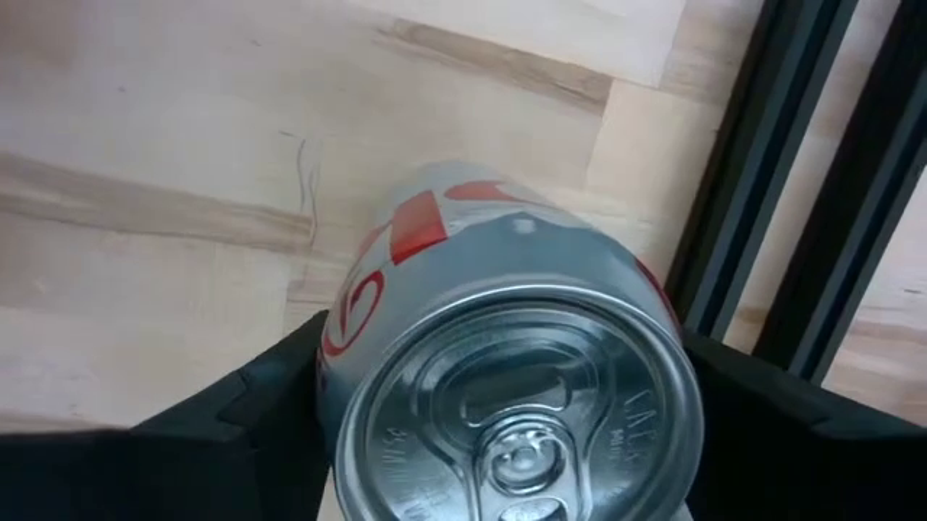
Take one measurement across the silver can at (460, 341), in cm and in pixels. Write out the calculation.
Physical span ≈ 5.6 cm
Endpoints: (323, 341), (680, 341)
Span in pixels = 680 − 323 = 357 px
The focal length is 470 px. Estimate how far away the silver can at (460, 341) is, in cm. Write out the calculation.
Distance = focal length × physical span / span in pixels = 470 × 5.6 / 357 = 7.4 cm
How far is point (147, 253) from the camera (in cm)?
17.2
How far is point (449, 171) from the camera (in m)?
0.172
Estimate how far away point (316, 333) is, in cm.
9.1
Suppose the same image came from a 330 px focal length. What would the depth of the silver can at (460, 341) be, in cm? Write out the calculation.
Distance = focal length × physical span / span in pixels = 330 × 5.6 / 357 = 5.2 cm
